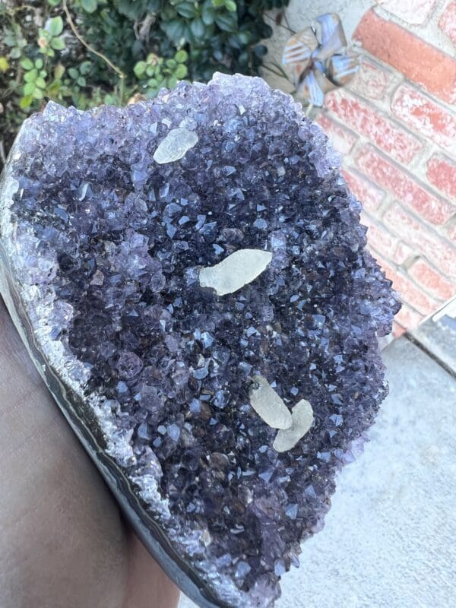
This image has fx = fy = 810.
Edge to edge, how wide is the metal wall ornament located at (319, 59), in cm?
The metal wall ornament located at (319, 59): about 13.9 cm.

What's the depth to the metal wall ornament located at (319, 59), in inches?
Roughly 57.7 in from the viewpoint.

